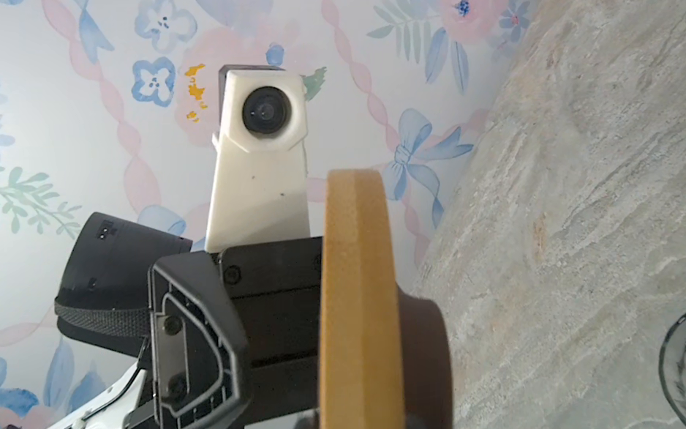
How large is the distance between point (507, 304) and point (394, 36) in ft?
1.37

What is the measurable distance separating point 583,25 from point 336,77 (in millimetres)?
354

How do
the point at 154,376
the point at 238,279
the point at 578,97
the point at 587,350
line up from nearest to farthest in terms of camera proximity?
the point at 154,376 → the point at 238,279 → the point at 587,350 → the point at 578,97

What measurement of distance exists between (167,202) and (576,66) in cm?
57.5

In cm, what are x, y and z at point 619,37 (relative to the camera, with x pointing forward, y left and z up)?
(57.8, -33.9, 20.4)

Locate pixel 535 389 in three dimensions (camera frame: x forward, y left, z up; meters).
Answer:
(0.509, -0.194, -0.163)

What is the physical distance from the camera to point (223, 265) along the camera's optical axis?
21.4 cm

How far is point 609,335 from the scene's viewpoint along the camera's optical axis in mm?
459

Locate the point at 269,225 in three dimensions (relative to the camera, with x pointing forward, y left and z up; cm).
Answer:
(22.7, 3.4, -0.4)

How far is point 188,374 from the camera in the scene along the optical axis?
0.19 metres

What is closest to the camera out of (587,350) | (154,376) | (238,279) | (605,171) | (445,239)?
(154,376)

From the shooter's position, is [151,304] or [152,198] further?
[152,198]

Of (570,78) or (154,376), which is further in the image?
(570,78)

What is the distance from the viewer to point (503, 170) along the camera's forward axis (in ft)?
2.24

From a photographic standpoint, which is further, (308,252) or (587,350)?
(587,350)

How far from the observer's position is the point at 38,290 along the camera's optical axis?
2.166 ft

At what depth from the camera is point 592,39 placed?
0.62m

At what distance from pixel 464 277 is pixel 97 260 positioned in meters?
0.50

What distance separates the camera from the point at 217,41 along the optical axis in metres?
0.67

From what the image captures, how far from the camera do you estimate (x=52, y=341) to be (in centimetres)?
67.7

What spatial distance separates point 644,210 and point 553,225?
0.356 ft

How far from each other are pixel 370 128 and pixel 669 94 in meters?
0.41

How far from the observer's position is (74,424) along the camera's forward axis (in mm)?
382
